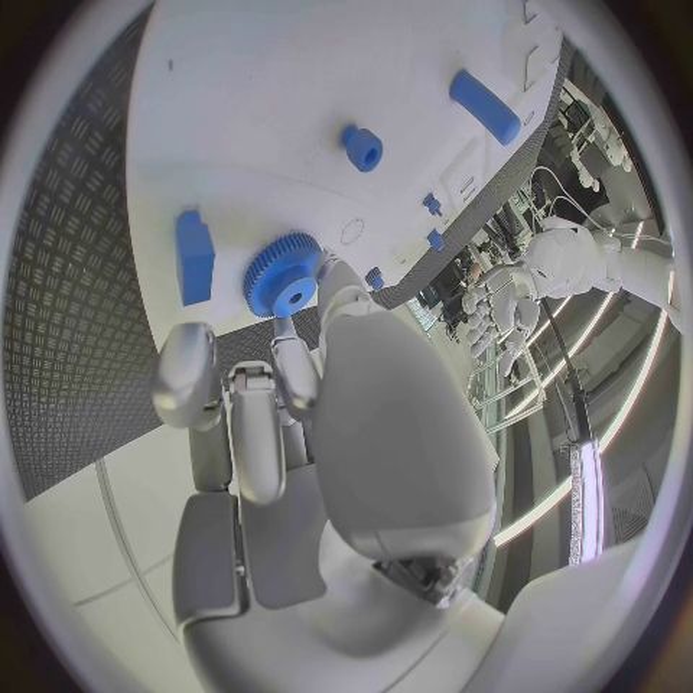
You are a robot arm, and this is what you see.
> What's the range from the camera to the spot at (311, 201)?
Close to 3.9 inches.
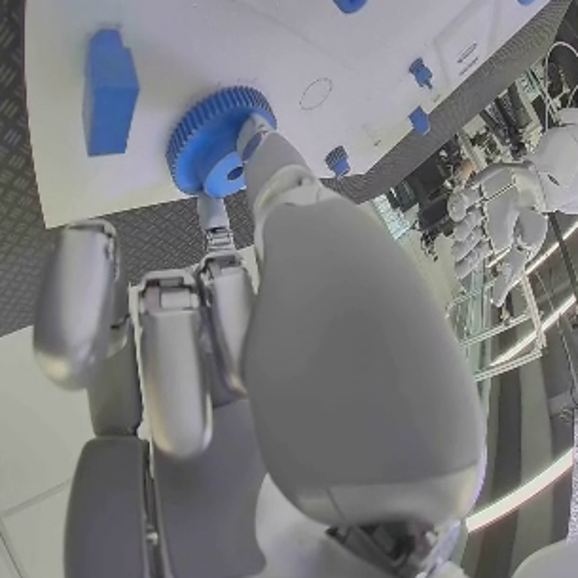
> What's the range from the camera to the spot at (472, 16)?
Close to 4.7 inches.
